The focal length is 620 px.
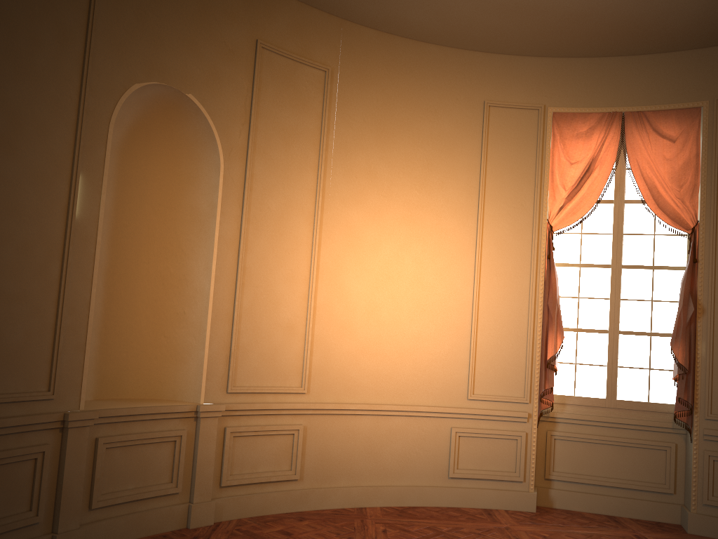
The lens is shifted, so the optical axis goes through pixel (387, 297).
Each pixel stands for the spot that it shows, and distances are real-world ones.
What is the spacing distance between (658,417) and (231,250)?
13.2 ft

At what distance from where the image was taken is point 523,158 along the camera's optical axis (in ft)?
19.4

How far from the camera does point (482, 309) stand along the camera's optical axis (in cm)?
578

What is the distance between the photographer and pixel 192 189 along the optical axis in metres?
4.84

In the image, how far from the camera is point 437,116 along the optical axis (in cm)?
583

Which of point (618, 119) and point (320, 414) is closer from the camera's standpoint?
point (320, 414)

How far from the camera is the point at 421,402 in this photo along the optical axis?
5.64m

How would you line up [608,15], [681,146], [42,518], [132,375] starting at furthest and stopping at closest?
[681,146], [608,15], [132,375], [42,518]

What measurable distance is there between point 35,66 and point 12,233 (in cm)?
96

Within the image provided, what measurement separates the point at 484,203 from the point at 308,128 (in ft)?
5.80

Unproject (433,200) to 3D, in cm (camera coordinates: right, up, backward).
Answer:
(43, 91, -577)

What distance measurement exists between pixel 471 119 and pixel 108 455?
4.19 metres

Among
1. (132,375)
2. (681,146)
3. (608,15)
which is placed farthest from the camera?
(681,146)

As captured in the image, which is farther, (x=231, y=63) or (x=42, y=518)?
(x=231, y=63)

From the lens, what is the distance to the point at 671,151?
5.66 meters

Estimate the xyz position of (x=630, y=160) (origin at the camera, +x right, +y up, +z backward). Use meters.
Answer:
(2.24, 1.28, -5.76)

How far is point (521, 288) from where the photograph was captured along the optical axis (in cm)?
581

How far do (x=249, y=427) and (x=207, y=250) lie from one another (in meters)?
1.41

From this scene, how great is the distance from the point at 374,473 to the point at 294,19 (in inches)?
156

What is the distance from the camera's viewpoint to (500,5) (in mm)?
5140

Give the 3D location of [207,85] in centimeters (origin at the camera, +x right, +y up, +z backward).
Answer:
(-135, 160, -467)

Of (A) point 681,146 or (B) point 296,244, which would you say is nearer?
(B) point 296,244

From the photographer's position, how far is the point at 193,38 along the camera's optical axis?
15.0 feet
